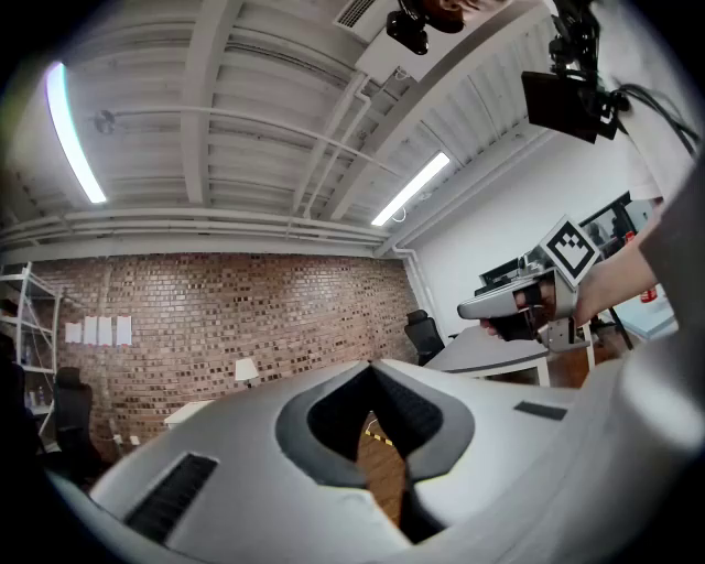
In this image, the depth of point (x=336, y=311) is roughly 219.9 centimetres.
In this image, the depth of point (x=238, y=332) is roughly 143.6 centimetres.
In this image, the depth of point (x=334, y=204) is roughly 200.1 centimetres.
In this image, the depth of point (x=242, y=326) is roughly 148.3 centimetres.
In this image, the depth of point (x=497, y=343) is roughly 86.6 centimetres.
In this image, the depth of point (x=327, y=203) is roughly 213.5 centimetres.
